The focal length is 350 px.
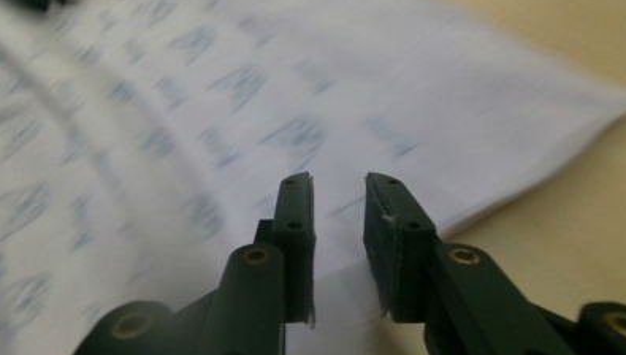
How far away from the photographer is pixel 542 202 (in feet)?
0.450

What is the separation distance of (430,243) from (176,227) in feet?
0.345

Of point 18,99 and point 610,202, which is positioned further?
point 18,99

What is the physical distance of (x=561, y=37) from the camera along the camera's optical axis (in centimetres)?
17.0

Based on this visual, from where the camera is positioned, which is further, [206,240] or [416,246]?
[206,240]

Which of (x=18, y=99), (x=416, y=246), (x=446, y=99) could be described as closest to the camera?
(x=416, y=246)

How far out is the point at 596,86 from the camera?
0.150 metres

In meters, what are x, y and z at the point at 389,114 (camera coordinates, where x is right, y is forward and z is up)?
(0.037, 0.170, 0.031)

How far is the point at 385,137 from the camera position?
0.165 m

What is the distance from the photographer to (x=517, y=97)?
15.8 cm

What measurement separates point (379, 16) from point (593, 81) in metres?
0.109

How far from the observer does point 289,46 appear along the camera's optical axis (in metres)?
0.205

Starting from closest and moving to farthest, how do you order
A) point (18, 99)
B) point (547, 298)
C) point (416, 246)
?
point (416, 246) < point (547, 298) < point (18, 99)

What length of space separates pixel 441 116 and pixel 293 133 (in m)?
0.072

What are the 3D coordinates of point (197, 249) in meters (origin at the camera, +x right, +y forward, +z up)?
(-0.045, 0.133, -0.028)

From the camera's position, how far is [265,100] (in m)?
0.190

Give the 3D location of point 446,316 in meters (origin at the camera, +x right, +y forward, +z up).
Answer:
(0.025, 0.065, -0.026)

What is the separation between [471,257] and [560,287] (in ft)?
0.258

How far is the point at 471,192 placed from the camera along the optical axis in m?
0.137

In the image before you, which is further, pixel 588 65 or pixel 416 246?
pixel 588 65

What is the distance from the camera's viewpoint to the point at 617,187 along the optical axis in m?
0.132

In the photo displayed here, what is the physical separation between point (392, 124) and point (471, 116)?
0.036 meters

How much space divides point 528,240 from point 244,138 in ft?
0.443
